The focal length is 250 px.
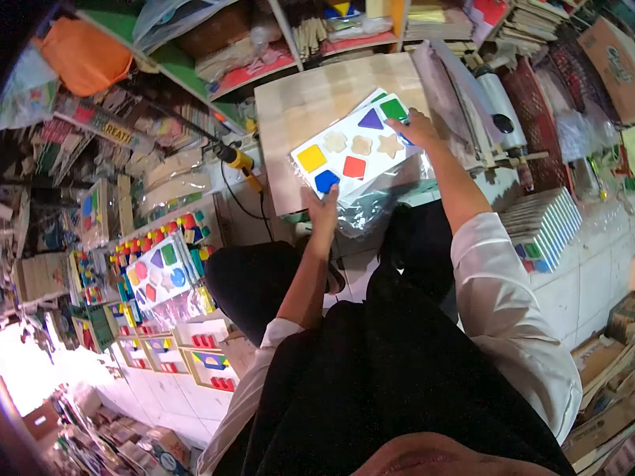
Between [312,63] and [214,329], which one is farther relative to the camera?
[214,329]

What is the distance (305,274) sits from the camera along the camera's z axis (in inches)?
17.19

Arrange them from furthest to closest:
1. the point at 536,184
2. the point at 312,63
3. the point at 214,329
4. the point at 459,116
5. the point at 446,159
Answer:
the point at 214,329
the point at 536,184
the point at 312,63
the point at 459,116
the point at 446,159

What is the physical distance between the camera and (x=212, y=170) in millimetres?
990

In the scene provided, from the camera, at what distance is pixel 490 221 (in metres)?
0.273

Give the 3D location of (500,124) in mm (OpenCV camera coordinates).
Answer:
(325, -211, 314)

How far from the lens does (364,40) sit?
1.643ft

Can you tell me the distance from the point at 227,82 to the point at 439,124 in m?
0.619

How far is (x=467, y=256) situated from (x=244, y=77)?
2.333ft

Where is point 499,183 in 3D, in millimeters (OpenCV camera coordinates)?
(749, -234, 791)

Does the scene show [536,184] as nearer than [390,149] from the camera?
No

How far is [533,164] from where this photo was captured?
65.8cm

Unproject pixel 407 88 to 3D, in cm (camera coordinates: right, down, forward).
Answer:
(23.2, -41.1, 54.2)

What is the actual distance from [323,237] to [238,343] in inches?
25.66

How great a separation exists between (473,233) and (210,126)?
1096mm

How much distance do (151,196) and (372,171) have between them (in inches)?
38.65

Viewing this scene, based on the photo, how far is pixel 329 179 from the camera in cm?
53.5

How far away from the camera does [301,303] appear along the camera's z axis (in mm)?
407

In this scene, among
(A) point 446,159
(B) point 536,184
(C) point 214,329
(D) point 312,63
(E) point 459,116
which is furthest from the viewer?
(C) point 214,329

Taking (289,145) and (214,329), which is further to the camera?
(214,329)

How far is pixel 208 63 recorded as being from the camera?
514 millimetres

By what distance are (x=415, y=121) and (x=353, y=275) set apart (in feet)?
2.005

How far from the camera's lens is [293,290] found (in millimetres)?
426
